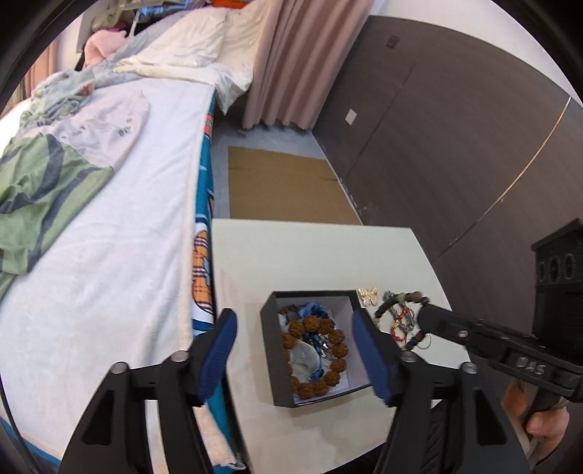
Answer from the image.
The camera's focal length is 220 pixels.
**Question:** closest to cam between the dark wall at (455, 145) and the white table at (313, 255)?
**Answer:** the white table

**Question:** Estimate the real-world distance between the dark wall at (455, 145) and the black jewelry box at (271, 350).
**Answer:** 93.6 cm

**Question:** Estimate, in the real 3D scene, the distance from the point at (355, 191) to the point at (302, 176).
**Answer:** 32.4 cm

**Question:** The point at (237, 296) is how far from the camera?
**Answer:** 26.5 cm

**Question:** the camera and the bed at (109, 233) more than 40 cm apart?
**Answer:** no

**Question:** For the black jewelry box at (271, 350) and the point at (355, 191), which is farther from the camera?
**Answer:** the point at (355, 191)

